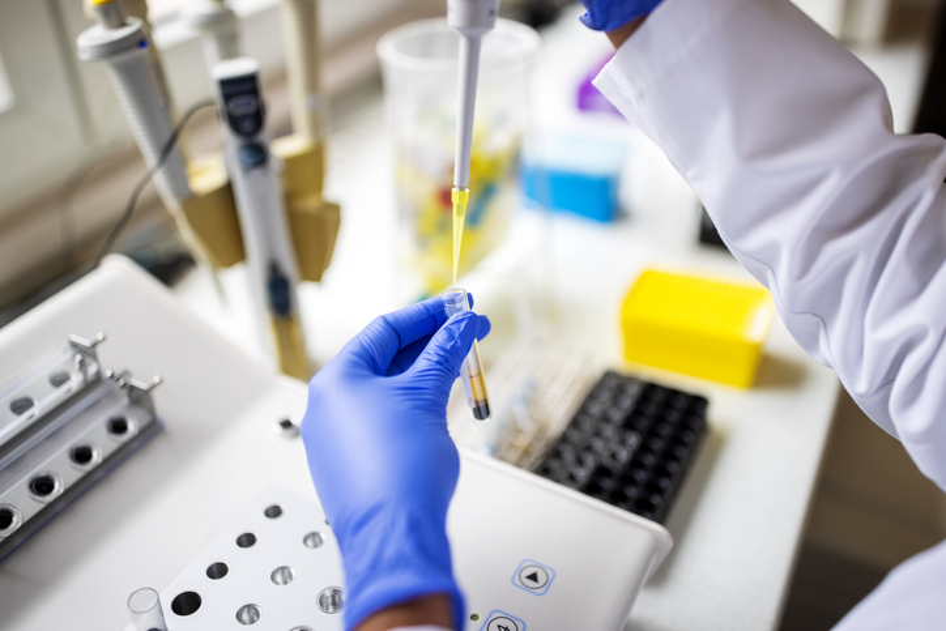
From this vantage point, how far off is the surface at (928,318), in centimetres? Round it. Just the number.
56
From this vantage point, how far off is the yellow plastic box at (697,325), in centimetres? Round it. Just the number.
83
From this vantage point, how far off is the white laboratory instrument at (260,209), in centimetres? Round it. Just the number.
75
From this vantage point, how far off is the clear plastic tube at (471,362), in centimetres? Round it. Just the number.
63
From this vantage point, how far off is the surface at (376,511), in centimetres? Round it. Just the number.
54
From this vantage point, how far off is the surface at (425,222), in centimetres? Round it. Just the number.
88
